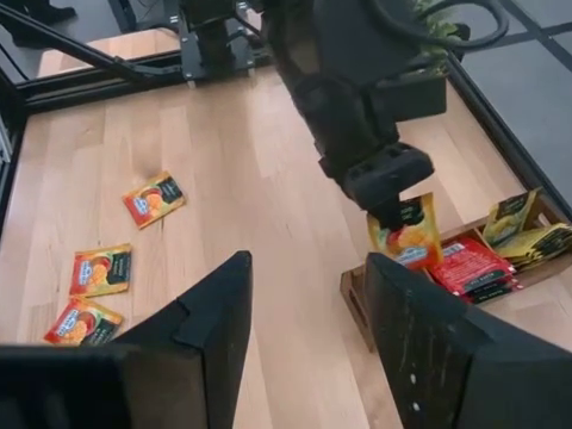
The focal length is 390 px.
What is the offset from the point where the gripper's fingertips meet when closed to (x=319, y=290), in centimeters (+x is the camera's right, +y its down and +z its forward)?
(3.2, 7.1, 34.9)

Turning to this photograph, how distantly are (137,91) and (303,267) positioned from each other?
44.6 cm

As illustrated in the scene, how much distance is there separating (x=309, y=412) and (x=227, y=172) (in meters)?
0.33

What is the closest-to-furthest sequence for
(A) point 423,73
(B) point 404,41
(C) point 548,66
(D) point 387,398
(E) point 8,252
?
1. (B) point 404,41
2. (A) point 423,73
3. (D) point 387,398
4. (E) point 8,252
5. (C) point 548,66

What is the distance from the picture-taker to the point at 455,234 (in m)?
0.44

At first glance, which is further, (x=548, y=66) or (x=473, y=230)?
(x=548, y=66)

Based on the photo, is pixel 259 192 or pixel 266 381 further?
pixel 259 192

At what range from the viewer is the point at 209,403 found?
0.232 ft

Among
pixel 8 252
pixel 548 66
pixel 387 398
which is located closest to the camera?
pixel 387 398

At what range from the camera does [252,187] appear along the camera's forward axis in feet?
1.79

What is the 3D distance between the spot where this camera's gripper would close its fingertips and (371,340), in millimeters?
332

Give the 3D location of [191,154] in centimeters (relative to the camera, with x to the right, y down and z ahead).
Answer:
(-14.5, -9.2, 58.7)

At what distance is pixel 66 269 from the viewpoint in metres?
0.49

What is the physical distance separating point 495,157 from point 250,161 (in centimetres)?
34.3

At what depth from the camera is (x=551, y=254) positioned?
0.39m

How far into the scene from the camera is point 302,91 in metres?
0.30

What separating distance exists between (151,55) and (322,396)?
62.5cm

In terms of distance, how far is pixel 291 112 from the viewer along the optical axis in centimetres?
62.0

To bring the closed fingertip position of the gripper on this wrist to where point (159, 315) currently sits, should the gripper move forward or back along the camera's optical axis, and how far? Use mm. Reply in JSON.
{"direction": "back", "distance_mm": 40}

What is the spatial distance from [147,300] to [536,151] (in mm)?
1694

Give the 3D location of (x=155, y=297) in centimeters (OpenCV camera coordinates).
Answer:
(-15.8, 10.0, 46.5)

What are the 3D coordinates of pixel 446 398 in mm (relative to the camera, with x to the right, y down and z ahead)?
(28, 32, 69)

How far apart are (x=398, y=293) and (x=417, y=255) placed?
0.33 m

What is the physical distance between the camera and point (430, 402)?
7.4 cm

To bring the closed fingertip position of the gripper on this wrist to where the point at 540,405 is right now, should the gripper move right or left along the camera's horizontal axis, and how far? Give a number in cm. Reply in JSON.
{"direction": "right", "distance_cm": 2.5}

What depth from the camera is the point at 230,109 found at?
63.6 centimetres

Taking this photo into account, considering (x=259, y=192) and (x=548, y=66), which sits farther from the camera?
(x=548, y=66)
